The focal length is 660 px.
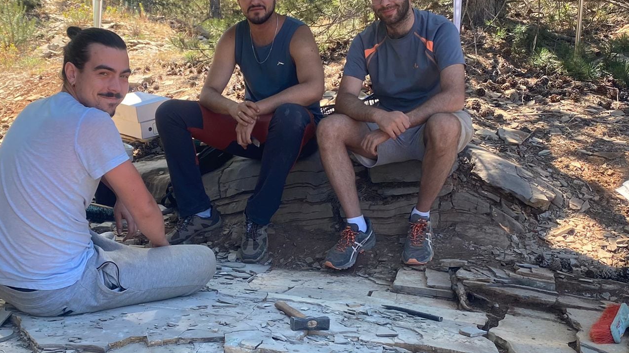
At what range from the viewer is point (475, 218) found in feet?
13.0

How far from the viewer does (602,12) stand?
7478 millimetres

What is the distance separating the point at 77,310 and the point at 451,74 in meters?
2.26

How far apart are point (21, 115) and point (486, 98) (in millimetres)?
4123

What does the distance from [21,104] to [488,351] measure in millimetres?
7104

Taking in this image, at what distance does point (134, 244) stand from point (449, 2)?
4.04 meters

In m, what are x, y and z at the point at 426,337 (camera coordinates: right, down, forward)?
(0.46, 0.67, 2.77)

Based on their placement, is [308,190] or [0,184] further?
[308,190]

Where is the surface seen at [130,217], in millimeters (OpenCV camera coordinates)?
(-889, 200, 3117)

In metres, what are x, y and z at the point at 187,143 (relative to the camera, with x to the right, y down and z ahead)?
(-0.73, -0.19, 3.73)

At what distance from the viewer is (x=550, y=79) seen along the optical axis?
600cm

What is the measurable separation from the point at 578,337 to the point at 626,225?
5.02ft

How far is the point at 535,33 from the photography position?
6660mm

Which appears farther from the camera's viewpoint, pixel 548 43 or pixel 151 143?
pixel 548 43

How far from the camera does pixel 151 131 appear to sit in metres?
5.30

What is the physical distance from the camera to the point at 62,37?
11.2 m

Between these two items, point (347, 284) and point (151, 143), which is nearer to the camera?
point (347, 284)

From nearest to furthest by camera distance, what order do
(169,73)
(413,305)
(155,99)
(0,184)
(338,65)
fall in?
1. (0,184)
2. (413,305)
3. (155,99)
4. (338,65)
5. (169,73)

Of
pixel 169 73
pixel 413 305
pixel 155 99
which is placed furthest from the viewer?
pixel 169 73

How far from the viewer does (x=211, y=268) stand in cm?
308

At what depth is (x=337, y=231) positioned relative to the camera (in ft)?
13.2

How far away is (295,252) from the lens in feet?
12.9

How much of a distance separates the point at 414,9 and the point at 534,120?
1895mm
